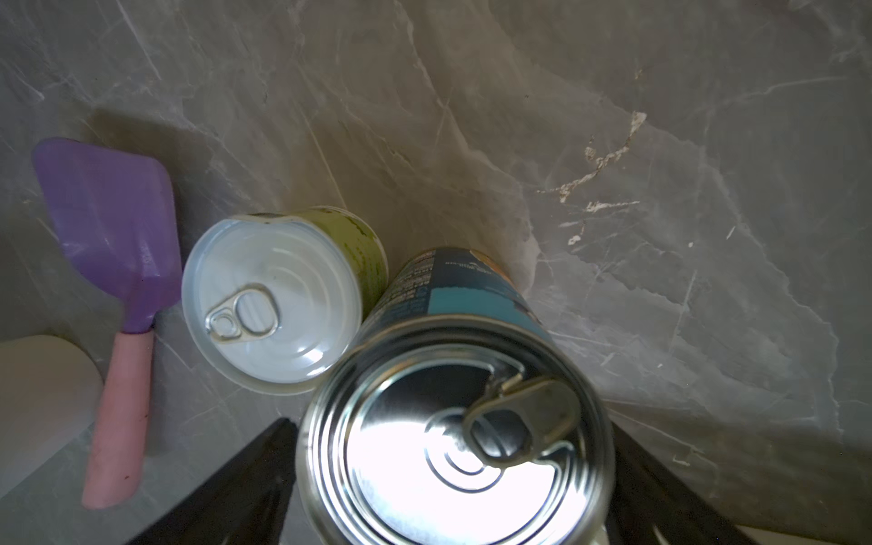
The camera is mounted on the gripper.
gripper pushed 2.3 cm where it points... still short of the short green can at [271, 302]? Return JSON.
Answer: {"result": true}
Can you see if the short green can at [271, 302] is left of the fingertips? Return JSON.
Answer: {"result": true}
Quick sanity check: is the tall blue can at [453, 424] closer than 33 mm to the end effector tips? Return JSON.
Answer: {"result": true}
